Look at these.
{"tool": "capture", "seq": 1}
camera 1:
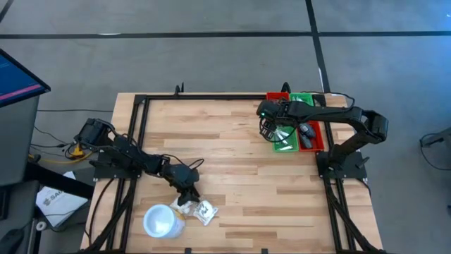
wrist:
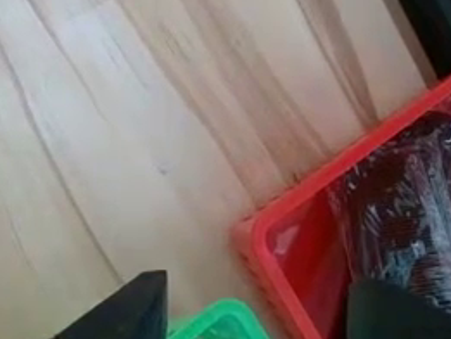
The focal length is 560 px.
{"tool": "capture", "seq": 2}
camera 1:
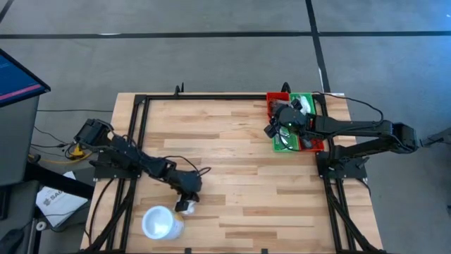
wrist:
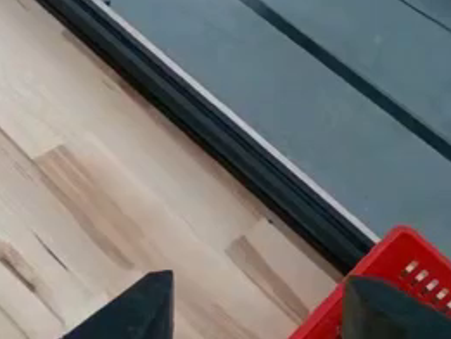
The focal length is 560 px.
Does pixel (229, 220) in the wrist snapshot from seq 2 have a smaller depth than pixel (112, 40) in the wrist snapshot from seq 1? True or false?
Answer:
False
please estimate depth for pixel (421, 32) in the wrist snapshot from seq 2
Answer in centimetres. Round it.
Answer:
232
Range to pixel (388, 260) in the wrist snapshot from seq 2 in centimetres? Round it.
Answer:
31
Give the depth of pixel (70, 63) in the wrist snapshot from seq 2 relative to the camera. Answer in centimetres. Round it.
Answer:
39
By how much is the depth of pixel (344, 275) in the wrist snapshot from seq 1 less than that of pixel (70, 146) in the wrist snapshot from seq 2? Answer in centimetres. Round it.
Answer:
11
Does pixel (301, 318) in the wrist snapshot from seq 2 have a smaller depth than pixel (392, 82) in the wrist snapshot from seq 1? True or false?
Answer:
False
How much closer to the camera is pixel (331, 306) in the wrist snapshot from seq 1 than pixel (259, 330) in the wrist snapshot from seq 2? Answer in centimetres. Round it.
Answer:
7
